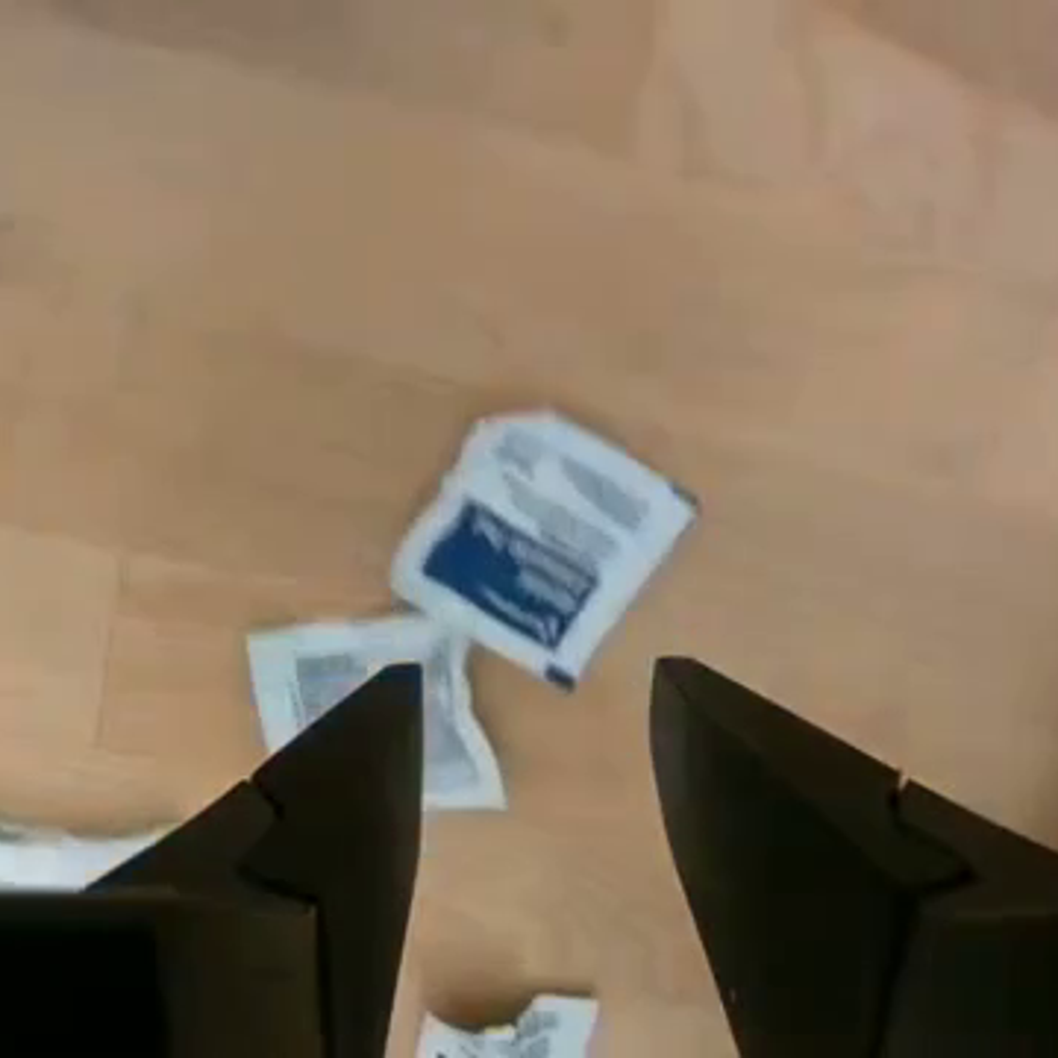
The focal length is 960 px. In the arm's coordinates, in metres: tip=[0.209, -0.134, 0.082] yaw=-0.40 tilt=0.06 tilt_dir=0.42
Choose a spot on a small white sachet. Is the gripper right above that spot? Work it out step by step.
Small white sachet: pixel (551, 524)
Spot straight below the gripper: (476, 492)
Gap right in the picture ~ 0.015 m
Gap up in the picture ~ -0.007 m
Picture right, in the arm's axes = (cos(yaw), sin(yaw)) = (cos(-0.40), sin(-0.40)) = (0.921, -0.389)
Picture up, in the arm's axes = (-sin(yaw), cos(yaw)) = (0.389, 0.921)
Move = gap right * picture right + gap up * picture up = 0.015 * (0.921, -0.389) + (-0.007) * (0.389, 0.921) = (0.011, -0.012) m
Goal = tip + move = (0.209, -0.134) + (0.011, -0.012) = (0.220, -0.146) m
Length of the move = sqrt(0.011**2 + (-0.012)**2) = 0.016 m
Lined up (within 0.02 m)? 0.016 < 0.02, so yes
